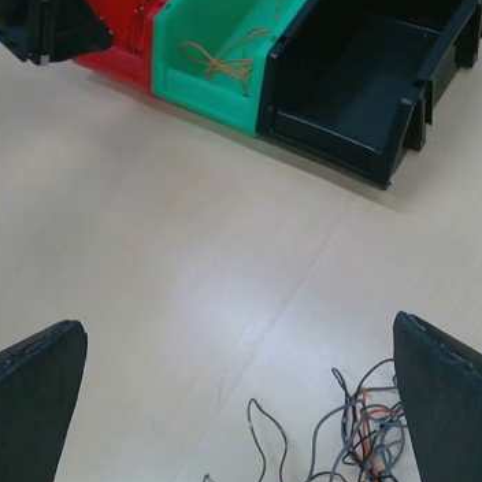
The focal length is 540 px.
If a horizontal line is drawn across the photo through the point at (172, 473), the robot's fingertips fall above it.
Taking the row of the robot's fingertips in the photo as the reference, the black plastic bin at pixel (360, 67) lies above it.
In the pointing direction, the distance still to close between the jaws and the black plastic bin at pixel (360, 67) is 0.347 m.
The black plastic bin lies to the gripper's right.
